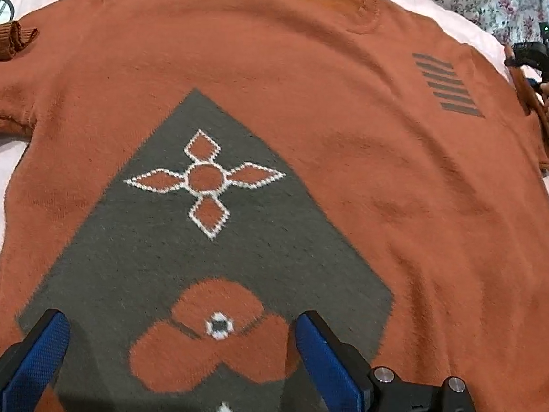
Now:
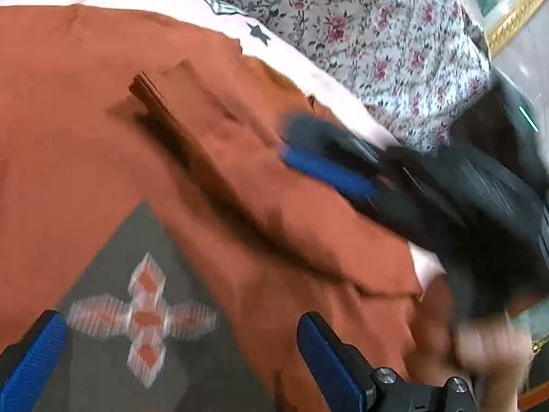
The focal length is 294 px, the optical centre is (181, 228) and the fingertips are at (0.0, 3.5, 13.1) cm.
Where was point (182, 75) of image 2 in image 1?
out of view
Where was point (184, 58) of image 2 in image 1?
out of view
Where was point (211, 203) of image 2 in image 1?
[261, 80]
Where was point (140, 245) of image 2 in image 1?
[192, 124]
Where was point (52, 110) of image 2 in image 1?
[98, 56]
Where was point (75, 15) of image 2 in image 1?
out of view
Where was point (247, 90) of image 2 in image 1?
out of view
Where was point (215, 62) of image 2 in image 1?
out of view
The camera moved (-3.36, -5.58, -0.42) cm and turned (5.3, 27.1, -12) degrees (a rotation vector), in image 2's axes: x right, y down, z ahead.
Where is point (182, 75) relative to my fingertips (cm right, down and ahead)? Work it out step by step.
In image 1: out of view, so can't triangulate
Depth by eye ≈ 21.5 cm
Right of the camera ≈ 0.1 cm
Down from the camera ≈ -12.4 cm
From the fingertips = (right, down, depth) − fingertips = (0.1, -12.4, 21.5) − (0.0, 3.5, 13.1) = (0.1, -15.9, 8.4) cm
Would the fingertips close on that exact spot? no
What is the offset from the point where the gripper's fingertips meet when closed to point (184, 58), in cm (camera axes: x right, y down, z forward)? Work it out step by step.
In image 1: out of view, so can't triangulate
Depth by eye ≈ 22.5 cm
Right of the camera ≈ 0.3 cm
Down from the camera ≈ -14.7 cm
From the fingertips = (right, down, depth) − fingertips = (0.3, -14.7, 22.5) − (0.0, 3.5, 13.1) = (0.3, -18.2, 9.4) cm
Would the fingertips close on that exact spot? no
